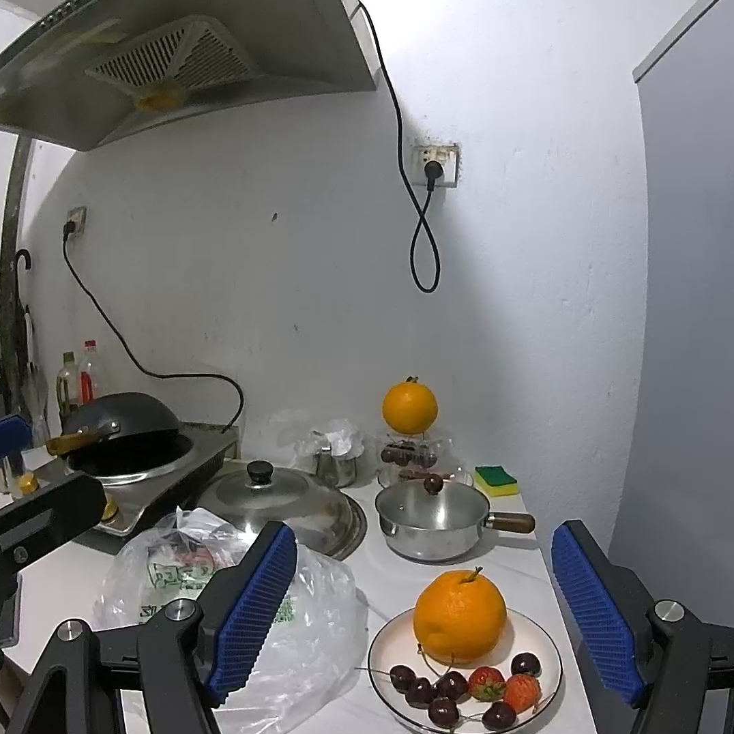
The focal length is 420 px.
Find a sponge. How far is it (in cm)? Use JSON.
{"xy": [492, 478], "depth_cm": 81.4}
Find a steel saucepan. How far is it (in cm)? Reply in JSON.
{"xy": [423, 515], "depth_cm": 62.7}
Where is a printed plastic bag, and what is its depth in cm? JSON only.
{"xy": [318, 638], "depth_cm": 36.5}
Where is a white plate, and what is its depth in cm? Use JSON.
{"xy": [393, 647], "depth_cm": 38.5}
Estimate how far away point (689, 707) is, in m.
0.046
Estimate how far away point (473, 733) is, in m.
0.281
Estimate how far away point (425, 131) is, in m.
0.723
